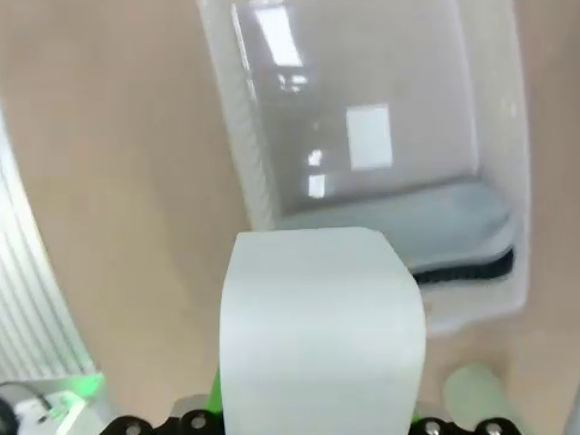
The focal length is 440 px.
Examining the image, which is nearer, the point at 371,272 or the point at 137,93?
the point at 371,272

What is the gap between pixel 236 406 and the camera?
8.1 cm

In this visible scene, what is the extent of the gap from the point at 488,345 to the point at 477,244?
14.1cm

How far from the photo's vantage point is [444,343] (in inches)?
15.46

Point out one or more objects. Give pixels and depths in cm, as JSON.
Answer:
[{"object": "box", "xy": [321, 340], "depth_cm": 7.8}]

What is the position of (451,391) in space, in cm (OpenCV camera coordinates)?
(16.8, 17.6, 40.2)

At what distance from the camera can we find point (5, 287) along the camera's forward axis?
18.52 inches

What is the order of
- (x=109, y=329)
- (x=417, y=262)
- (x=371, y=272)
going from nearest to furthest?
(x=371, y=272) → (x=417, y=262) → (x=109, y=329)

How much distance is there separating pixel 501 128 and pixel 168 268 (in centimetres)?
32.3

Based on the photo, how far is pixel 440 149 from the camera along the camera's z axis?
0.341m

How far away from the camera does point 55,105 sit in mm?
353

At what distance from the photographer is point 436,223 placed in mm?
337

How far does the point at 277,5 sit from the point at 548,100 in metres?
0.238

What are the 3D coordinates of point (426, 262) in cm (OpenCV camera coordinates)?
(10.4, 3.3, 31.8)

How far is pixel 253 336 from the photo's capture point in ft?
0.258

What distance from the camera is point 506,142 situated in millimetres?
333

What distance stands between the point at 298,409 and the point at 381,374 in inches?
0.70

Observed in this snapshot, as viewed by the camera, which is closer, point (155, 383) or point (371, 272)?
point (371, 272)
